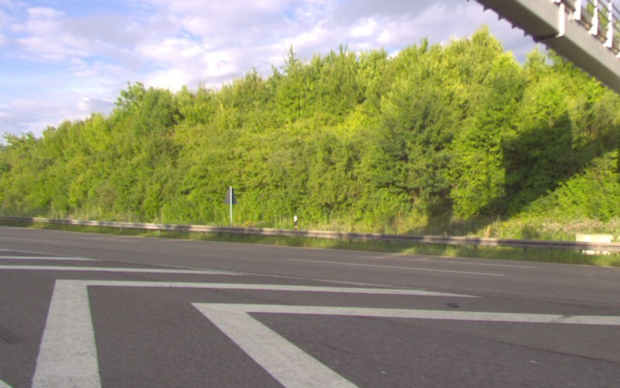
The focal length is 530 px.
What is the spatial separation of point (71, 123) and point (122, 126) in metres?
20.0

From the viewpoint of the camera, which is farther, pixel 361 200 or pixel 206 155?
pixel 206 155

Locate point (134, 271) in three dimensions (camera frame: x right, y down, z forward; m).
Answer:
(-3.88, 1.67, 12.03)

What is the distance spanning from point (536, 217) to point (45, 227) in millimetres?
35439

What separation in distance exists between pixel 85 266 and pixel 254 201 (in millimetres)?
21007

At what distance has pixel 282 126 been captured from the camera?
44860 millimetres

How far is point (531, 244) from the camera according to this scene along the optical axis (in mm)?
19264

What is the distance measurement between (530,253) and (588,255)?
2.08 metres

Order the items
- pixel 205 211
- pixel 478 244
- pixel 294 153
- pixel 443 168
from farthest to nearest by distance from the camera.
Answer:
pixel 205 211 → pixel 294 153 → pixel 443 168 → pixel 478 244

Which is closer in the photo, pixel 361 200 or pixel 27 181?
pixel 361 200

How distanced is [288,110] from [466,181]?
22.2m

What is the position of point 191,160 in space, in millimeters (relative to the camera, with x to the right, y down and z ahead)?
(-9578, -2640, 43767)

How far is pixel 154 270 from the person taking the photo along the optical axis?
12.3m

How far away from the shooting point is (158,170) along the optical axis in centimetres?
4317

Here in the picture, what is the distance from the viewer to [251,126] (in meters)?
45.5

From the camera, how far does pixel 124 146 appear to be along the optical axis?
179 feet

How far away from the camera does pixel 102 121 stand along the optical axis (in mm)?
68030

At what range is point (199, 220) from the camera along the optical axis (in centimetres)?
3574

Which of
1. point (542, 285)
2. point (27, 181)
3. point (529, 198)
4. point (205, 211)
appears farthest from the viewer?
point (27, 181)

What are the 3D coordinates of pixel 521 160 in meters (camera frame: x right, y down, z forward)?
(10.82, -1.69, 26.28)

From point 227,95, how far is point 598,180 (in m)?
39.3

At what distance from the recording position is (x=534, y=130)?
2557 centimetres

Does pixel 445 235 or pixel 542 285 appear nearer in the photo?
pixel 542 285
